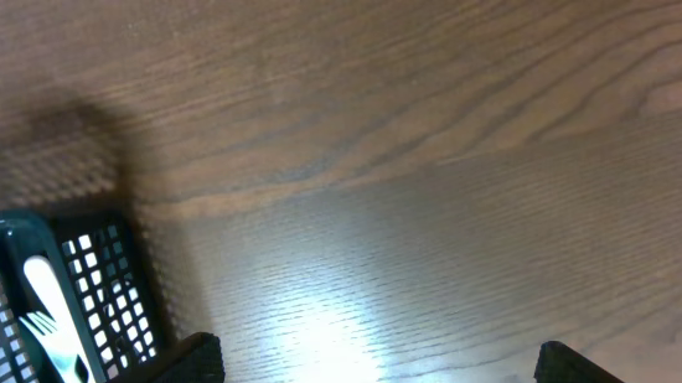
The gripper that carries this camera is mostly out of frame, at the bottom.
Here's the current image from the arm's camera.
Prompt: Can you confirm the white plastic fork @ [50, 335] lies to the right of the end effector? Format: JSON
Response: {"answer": false}

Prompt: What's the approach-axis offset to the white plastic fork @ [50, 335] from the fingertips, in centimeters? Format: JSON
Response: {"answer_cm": 18.0}

